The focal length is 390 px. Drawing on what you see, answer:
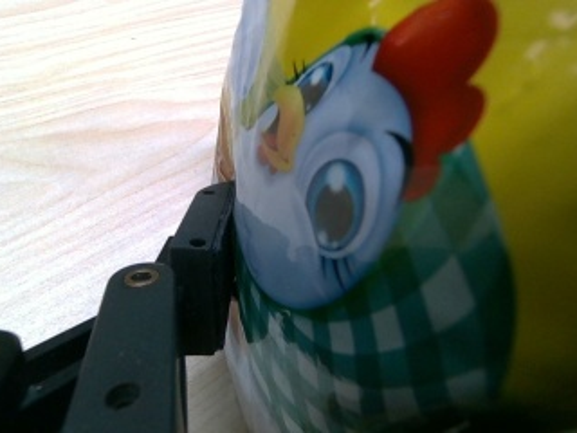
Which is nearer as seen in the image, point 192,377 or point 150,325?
point 150,325

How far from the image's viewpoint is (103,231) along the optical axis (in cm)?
13.0

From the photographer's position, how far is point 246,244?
0.264 feet

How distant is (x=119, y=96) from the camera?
17.1 centimetres

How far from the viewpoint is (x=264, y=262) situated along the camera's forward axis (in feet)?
0.242

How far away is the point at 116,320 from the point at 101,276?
0.069m

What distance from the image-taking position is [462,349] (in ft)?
0.155

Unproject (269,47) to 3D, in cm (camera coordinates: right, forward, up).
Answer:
(-0.3, 6.9, 3.0)

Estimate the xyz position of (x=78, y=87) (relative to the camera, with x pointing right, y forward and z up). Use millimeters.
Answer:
(-92, 168, 56)

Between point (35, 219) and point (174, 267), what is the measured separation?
0.261 feet

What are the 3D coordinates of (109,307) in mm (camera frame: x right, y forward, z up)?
(-29, 62, -15)

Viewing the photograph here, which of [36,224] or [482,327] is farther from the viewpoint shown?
[36,224]

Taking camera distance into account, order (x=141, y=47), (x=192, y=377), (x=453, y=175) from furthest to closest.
(x=141, y=47) > (x=192, y=377) > (x=453, y=175)

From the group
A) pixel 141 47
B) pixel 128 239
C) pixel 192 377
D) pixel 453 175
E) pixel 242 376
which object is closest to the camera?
pixel 453 175

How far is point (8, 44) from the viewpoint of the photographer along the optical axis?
0.572 feet

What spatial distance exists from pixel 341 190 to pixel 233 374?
0.064m

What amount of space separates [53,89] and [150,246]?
9.0cm

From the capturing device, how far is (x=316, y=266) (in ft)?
0.203

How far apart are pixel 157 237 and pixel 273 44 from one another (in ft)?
0.286

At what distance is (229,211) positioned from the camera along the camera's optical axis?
0.298ft

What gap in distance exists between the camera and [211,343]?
0.080 m

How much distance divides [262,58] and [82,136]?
0.112 m
